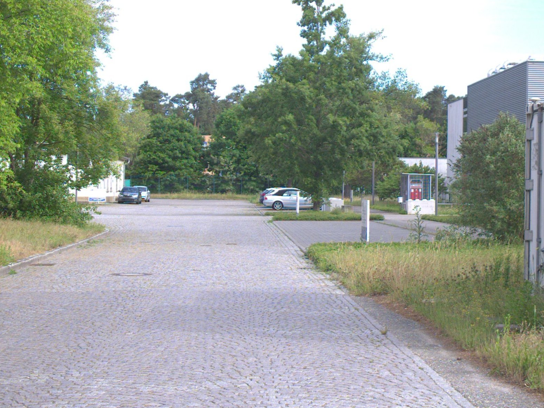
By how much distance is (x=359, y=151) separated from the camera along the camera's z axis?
6458 centimetres

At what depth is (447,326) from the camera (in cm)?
1266

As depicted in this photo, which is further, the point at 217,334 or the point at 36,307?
the point at 36,307

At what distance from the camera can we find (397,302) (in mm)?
15489

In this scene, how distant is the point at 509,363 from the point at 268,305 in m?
5.48

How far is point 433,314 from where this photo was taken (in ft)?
45.1

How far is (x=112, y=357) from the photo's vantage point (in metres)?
10.4

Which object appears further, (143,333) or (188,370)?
(143,333)

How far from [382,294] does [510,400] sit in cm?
819

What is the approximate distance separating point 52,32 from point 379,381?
21.1 meters

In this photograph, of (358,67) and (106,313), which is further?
(358,67)

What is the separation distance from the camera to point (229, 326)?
12.7m

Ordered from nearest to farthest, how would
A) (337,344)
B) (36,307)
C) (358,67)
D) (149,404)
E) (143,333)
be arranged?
(149,404) → (337,344) → (143,333) → (36,307) → (358,67)

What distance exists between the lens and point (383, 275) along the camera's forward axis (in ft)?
57.1

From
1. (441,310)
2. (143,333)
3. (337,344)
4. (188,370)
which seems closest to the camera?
(188,370)

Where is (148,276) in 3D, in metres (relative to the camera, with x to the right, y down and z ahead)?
(-2.09, 1.21, 19.98)

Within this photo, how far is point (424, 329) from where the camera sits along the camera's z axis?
41.5ft

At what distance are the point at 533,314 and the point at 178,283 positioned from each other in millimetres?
7697

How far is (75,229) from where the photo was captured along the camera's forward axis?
32.3 m

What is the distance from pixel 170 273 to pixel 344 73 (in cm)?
4437

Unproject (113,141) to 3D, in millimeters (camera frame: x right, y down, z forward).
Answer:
(-5120, -1988, 38184)

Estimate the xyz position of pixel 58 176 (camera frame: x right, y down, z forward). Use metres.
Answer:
(-6.70, -0.86, 37.13)

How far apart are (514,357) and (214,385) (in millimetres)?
2507
